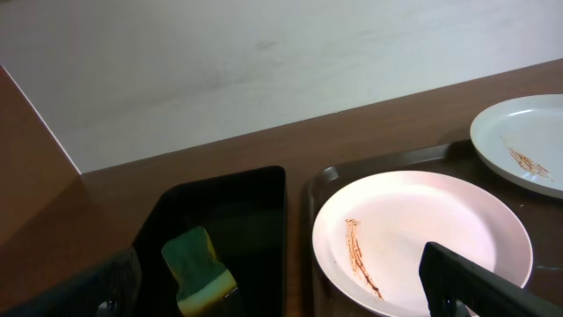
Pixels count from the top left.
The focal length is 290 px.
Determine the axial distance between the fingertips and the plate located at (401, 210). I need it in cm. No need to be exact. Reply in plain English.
Something like 19 centimetres.

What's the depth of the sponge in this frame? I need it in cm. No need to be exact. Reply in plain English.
It's roughly 28 centimetres from the lens.

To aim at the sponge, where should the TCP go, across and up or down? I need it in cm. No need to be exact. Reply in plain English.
Move the gripper 8 centimetres left and 16 centimetres down.

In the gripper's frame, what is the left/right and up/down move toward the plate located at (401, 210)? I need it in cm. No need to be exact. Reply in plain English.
In the gripper frame, pointing the fingers straight at the plate located at (401, 210) calls for a shift of 14 centimetres right and 12 centimetres down.

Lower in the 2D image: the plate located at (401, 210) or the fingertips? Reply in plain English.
In the 2D image, the fingertips appear lower than the plate located at (401, 210).

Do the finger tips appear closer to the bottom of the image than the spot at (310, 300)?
No.

